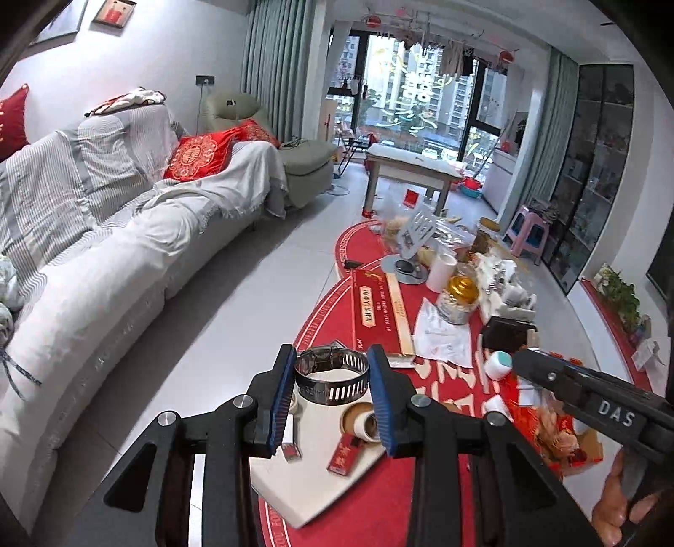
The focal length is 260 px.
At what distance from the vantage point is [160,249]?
0.768m

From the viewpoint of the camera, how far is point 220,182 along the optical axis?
1.119 m

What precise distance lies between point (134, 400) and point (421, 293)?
1.069 metres

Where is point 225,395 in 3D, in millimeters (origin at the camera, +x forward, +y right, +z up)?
(815, -376, -385)

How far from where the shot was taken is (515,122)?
245.7 centimetres

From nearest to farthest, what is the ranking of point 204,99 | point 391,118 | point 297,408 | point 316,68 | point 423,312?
1. point 297,408
2. point 423,312
3. point 204,99
4. point 316,68
5. point 391,118

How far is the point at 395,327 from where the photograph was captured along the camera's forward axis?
54.8cm

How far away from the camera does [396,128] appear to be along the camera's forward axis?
3310 mm

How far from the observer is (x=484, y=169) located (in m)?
3.199

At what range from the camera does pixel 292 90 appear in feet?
6.381

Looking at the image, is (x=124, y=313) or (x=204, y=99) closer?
(x=124, y=313)

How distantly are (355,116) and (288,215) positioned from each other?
254.8 cm

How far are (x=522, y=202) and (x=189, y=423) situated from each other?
2.941 metres

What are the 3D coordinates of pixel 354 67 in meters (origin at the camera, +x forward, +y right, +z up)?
(2.765, 0.357, 3.244)

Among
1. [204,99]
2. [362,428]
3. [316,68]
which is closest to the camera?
[362,428]

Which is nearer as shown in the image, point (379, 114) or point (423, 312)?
point (423, 312)

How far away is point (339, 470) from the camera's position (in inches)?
12.47

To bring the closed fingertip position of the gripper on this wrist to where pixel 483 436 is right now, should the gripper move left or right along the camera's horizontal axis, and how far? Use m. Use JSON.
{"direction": "right", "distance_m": 0.046}

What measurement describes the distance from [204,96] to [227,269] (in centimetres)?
160.8

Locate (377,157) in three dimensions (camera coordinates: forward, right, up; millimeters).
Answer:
(1710, 344, 953)

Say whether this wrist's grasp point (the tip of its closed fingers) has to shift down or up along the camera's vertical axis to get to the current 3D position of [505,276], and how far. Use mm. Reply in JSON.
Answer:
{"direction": "up", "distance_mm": 67}

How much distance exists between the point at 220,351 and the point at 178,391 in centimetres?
24.6

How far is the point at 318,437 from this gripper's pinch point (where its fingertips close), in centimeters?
31.5

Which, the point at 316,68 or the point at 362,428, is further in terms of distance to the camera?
the point at 316,68

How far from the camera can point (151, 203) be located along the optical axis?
2.818 feet

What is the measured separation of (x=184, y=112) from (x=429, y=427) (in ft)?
7.486

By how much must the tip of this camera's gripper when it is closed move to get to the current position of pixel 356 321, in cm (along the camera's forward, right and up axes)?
(42.2, 5.6, -3.7)
